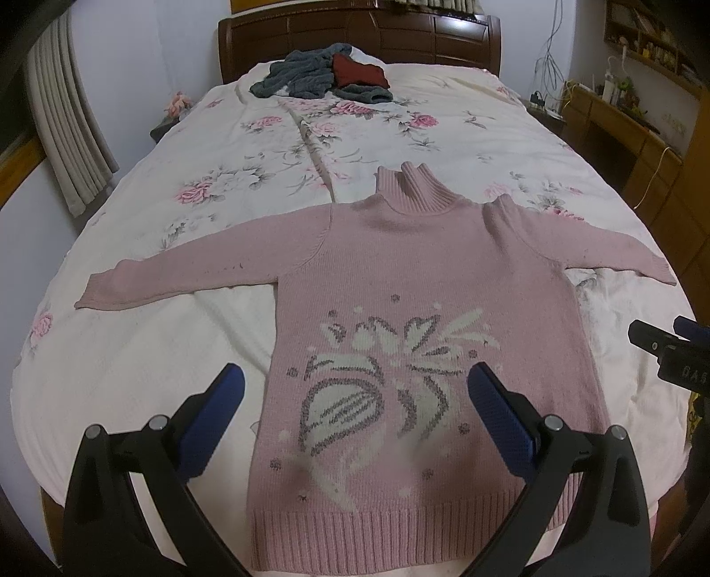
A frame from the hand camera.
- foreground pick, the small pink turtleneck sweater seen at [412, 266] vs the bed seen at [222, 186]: the small pink turtleneck sweater
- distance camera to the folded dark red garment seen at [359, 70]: 920 mm
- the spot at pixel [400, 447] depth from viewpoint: 237 mm
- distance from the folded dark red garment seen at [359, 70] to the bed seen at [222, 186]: 893 mm
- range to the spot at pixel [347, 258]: 403 mm
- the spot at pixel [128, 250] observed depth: 422 mm
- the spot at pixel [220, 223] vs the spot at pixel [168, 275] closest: the spot at pixel [168, 275]
